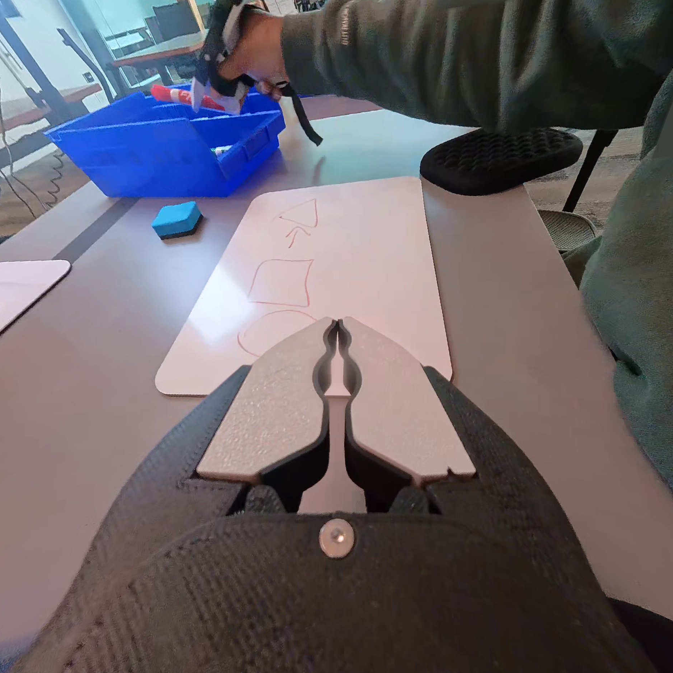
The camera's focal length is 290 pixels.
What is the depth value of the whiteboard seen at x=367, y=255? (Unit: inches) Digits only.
11.6

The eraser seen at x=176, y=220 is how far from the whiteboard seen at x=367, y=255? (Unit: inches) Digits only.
10.1

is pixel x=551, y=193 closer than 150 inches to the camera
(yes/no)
Yes

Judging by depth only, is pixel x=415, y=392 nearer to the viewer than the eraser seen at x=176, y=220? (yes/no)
Yes

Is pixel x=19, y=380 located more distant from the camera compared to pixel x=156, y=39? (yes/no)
No

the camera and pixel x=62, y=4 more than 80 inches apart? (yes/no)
Yes

